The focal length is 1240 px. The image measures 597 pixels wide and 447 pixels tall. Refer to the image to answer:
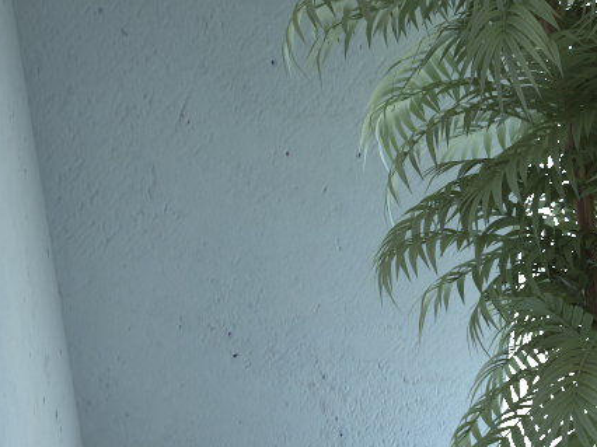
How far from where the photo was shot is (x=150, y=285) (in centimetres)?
301

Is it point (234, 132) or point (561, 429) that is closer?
point (561, 429)

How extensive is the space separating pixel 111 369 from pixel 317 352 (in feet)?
1.70

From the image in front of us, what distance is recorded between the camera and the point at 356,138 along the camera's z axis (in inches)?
112

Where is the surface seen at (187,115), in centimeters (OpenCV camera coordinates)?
(-24, -23, 279)

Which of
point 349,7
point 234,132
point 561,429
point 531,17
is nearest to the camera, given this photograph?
point 561,429

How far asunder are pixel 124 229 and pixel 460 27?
1.19 m

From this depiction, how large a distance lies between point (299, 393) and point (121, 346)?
47cm

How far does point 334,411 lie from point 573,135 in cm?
166

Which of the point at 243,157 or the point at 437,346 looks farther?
the point at 437,346

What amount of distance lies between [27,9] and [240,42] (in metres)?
0.44

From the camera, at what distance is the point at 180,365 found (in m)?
3.15

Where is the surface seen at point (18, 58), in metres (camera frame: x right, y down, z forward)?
(-0.57, -0.34, 2.66)

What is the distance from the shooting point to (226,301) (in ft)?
10.0

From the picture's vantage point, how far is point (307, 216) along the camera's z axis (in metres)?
2.94

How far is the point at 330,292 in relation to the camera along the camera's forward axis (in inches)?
121

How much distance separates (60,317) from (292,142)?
2.34 ft

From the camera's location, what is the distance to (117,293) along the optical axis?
9.91 feet

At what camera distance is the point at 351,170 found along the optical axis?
9.47 feet

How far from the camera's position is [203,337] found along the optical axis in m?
3.11

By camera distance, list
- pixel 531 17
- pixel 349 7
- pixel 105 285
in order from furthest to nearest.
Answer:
pixel 105 285 > pixel 349 7 > pixel 531 17

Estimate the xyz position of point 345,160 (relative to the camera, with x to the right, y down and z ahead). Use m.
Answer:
(0.11, -0.14, 2.87)

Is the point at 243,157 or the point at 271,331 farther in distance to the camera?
the point at 271,331
